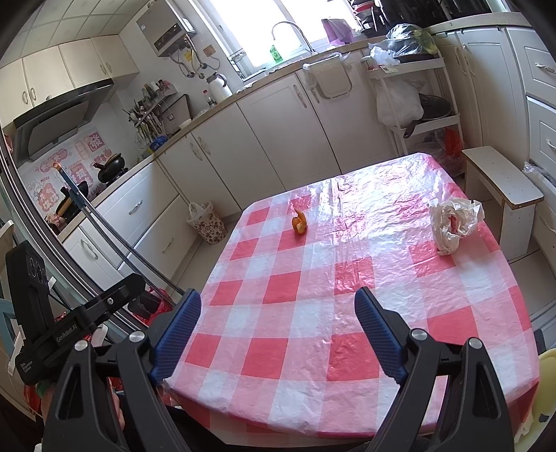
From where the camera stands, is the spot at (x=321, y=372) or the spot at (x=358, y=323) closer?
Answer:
spot at (x=321, y=372)
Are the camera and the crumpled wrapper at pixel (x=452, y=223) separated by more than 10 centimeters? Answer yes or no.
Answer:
Yes.
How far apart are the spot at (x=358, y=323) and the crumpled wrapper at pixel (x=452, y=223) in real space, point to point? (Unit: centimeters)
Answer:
17.9
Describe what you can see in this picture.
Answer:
My black gripper fingers are over a table with a red-and-white checked cloth holding a crumpled plastic bag and a small orange-brown item, with kitchen cabinets and a counter behind it.
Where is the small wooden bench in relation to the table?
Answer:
The bench is next to the table, on its right side.
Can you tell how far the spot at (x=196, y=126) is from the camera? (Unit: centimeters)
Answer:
121.3
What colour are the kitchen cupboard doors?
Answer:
White or off-white
